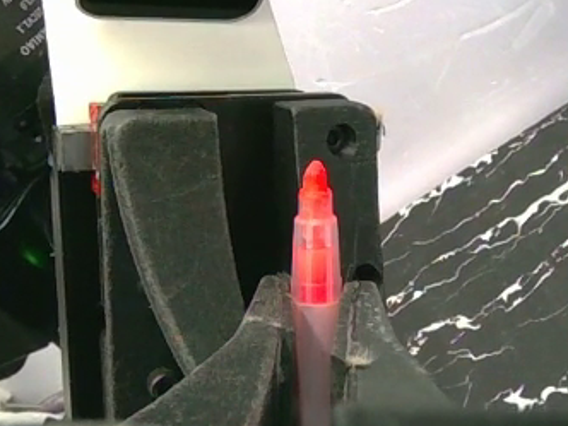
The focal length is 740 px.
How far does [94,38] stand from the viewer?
0.548 ft

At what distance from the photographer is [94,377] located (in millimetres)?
181

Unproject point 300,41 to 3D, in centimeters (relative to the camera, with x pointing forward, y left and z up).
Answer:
(59.4, -1.4, 13.7)

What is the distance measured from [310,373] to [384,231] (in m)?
0.528

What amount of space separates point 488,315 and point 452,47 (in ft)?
0.772

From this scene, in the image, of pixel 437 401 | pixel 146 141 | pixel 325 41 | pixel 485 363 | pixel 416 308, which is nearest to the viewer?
pixel 437 401

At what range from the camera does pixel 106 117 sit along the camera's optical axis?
15.4 cm

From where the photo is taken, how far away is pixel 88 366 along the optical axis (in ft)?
0.591

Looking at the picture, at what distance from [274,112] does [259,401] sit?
0.095m

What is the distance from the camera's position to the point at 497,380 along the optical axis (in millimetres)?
450

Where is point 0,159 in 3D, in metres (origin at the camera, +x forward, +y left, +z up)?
(0.224, 0.081, 0.015)

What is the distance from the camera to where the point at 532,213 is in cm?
53.4

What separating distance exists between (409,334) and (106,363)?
1.277ft

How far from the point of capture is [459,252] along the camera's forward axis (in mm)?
557

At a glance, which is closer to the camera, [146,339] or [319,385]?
[319,385]

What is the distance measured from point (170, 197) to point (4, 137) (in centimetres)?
9.1

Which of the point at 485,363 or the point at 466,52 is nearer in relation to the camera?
the point at 485,363

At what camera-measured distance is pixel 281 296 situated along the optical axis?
133 mm

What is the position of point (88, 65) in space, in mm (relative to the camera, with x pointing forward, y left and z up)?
(166, 42, 32)

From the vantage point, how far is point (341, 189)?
166mm

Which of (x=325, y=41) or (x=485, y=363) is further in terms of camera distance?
(x=325, y=41)

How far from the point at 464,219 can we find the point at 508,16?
0.568 feet

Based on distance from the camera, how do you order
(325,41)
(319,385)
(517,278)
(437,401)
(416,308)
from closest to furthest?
1. (437,401)
2. (319,385)
3. (517,278)
4. (416,308)
5. (325,41)
